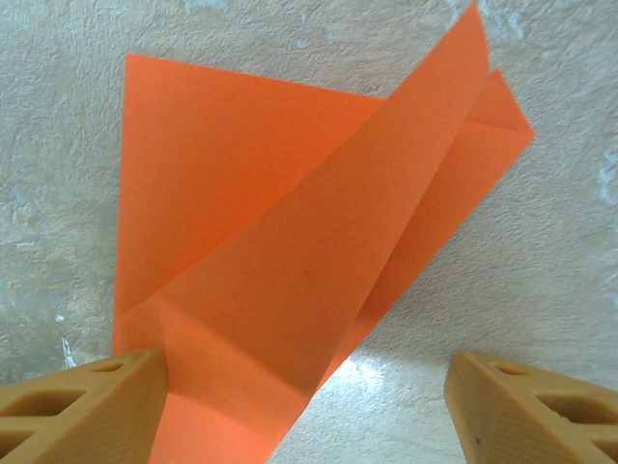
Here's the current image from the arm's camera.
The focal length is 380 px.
The planar move that aligns the end effector with the orange sheet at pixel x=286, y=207 is 0.5 centimetres left and 4.1 centimetres up.
Measured from the camera, the orange sheet is 7.9 centimetres away.
